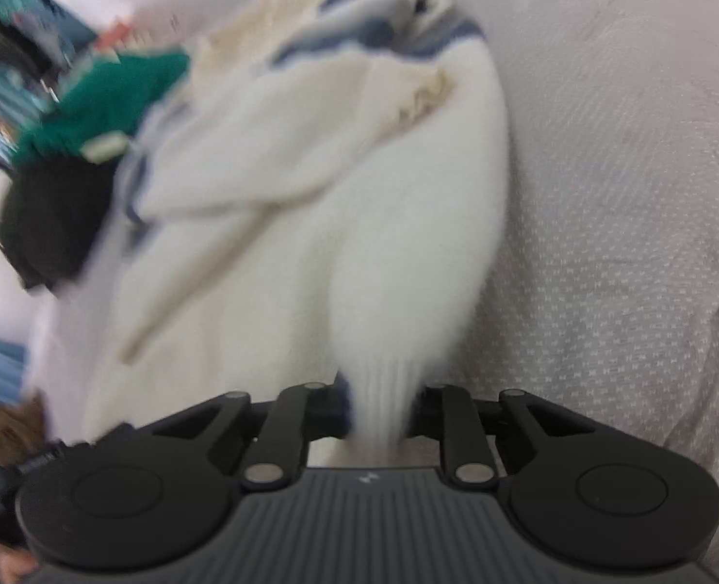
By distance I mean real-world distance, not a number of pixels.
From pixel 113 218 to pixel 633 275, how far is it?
63.8 centimetres

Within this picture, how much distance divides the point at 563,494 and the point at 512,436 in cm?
2.9

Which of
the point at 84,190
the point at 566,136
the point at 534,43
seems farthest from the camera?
the point at 84,190

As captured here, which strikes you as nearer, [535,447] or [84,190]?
[535,447]

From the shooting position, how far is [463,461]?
0.198ft

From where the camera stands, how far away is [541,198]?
0.168m

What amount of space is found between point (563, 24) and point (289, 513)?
342 mm

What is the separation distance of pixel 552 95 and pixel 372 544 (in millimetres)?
255

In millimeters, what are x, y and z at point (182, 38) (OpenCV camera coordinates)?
(-884, -1228, 1272)

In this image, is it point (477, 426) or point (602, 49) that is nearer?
point (477, 426)

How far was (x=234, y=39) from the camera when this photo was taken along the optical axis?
38.0 centimetres

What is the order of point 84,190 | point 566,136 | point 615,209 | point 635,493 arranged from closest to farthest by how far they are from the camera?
point 635,493, point 615,209, point 566,136, point 84,190

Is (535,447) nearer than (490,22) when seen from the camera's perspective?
Yes

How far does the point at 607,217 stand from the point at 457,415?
13.7 centimetres

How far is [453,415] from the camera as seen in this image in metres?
0.080

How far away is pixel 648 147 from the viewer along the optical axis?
14.1 centimetres

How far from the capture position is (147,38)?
1.272 m

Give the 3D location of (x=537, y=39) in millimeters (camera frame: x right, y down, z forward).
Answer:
(139, -200, 205)

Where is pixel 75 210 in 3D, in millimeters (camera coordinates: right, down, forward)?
(-473, -131, 448)

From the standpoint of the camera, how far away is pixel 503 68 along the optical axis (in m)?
0.214

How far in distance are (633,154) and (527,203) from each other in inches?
2.90

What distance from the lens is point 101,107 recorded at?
42.4 cm

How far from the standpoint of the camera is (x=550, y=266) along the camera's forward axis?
0.154 meters
